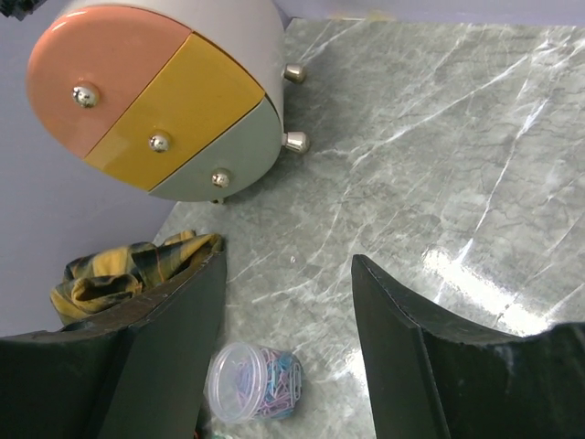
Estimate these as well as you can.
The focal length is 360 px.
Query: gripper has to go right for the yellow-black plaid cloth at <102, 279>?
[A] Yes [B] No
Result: [B] No
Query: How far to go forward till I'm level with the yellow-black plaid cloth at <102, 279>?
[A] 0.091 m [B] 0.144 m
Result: [B] 0.144 m
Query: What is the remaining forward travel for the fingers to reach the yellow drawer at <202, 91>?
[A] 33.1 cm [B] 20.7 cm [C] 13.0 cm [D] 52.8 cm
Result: [B] 20.7 cm
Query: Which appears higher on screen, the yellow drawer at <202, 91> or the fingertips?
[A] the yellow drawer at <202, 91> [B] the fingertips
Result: [A] the yellow drawer at <202, 91>
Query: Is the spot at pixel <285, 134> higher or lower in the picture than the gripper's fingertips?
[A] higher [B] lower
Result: [A] higher
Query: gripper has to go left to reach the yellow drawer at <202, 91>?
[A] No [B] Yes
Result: [B] Yes
